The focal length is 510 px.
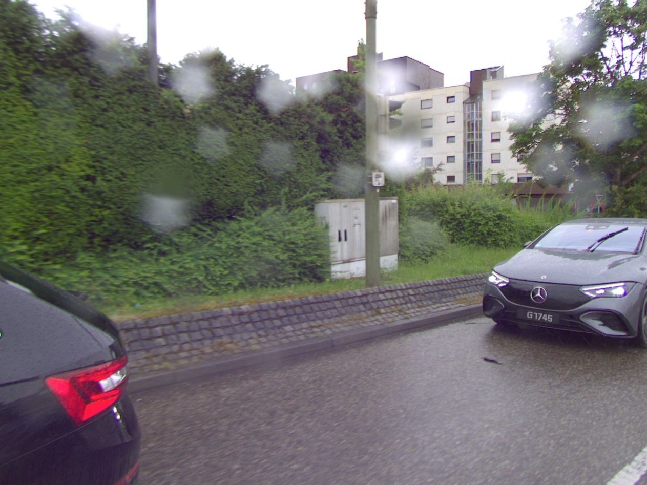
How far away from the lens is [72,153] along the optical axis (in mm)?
5684

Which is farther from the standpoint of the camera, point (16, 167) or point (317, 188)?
point (317, 188)

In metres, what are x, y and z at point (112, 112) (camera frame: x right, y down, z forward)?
(-2.69, -1.60, 6.29)

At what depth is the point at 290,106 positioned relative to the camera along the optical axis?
352 inches

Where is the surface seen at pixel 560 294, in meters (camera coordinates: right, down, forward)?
(2.81, 0.59, 6.22)

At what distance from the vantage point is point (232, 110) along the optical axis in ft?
26.4

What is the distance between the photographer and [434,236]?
38.0 ft

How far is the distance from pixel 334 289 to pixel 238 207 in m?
2.09

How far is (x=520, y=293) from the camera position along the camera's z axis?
6.61m

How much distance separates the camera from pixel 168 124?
22.7 feet

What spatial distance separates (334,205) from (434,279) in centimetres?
207

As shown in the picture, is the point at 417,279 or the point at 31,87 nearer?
the point at 31,87

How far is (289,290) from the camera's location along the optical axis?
7006 millimetres

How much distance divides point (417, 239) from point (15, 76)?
808cm

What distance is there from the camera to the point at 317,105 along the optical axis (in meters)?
10.00

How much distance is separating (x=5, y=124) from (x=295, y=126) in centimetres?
492

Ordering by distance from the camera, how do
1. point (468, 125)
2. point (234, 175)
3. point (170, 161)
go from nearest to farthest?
1. point (170, 161)
2. point (234, 175)
3. point (468, 125)

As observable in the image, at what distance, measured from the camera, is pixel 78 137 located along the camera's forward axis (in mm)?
5818

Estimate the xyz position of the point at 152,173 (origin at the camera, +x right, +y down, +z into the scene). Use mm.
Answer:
(-2246, -874, 6533)

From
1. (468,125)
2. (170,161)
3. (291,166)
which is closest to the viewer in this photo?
(170,161)

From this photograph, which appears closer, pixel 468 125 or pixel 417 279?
pixel 417 279

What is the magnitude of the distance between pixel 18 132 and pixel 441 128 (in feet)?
235

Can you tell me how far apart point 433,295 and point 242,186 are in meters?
3.44
